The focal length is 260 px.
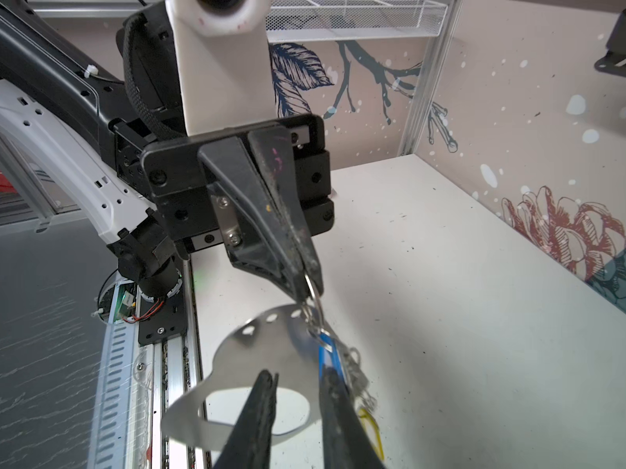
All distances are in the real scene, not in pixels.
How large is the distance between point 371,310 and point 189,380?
30.5cm

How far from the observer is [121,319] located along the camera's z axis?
1.392 ft

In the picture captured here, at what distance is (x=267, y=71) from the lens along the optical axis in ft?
0.438

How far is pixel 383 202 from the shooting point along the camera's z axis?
0.685 metres

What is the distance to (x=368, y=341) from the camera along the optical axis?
16.95 inches

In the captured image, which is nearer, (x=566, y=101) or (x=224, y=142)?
(x=224, y=142)

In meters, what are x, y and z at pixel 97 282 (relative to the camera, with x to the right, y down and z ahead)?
(-0.401, 0.083, 0.468)

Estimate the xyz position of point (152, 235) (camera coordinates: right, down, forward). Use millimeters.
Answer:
(-232, 1, 367)

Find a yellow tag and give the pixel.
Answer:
(370,426)

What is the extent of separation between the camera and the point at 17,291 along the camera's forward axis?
443mm

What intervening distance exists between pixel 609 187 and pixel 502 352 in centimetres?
36.4

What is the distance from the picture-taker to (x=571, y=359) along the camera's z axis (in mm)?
433

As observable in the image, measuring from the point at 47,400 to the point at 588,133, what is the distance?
0.974 meters

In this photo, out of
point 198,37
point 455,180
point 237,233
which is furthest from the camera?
point 455,180

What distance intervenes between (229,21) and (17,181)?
2.329 ft

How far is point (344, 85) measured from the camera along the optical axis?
0.711 metres

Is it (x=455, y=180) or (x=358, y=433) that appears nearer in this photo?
(x=358, y=433)

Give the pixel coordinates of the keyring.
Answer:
[328,358]

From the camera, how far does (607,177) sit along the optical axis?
0.514m
